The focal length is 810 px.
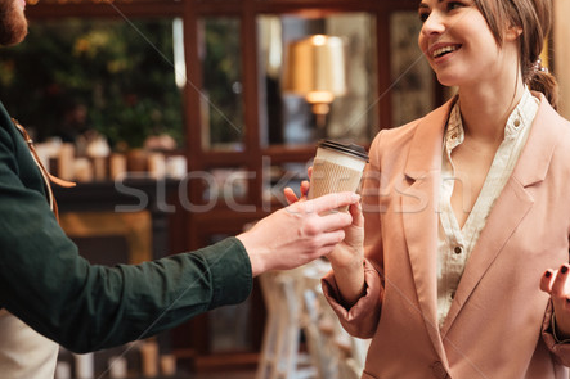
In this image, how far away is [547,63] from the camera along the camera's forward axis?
12.2 feet

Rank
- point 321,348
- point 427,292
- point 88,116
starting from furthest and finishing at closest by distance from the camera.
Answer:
point 88,116, point 321,348, point 427,292

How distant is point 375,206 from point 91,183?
4.09 meters

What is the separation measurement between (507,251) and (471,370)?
0.22 m

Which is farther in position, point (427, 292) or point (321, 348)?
point (321, 348)

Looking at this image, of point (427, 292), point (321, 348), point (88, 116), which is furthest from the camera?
point (88, 116)

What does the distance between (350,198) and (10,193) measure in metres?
0.53

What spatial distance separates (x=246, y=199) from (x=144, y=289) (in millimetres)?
4699

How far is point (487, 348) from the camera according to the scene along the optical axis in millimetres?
1386

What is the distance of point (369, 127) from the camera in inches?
248

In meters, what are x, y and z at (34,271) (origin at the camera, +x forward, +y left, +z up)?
(1.11, 0.34, -0.11)

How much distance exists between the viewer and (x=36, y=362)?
132 cm

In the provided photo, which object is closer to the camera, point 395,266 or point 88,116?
point 395,266

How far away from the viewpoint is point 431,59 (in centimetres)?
151

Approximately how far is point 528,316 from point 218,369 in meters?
4.57

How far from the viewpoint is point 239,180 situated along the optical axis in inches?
234

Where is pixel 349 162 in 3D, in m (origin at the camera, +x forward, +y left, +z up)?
(1.31, -0.10, 0.04)

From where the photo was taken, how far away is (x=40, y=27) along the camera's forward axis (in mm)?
7115

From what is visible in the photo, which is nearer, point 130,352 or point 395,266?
point 395,266

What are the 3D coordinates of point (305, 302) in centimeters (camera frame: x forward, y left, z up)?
(418, -11, -58)

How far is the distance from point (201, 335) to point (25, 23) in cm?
465

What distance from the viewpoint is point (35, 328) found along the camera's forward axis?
1.17 meters

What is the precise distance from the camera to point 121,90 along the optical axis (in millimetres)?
7185
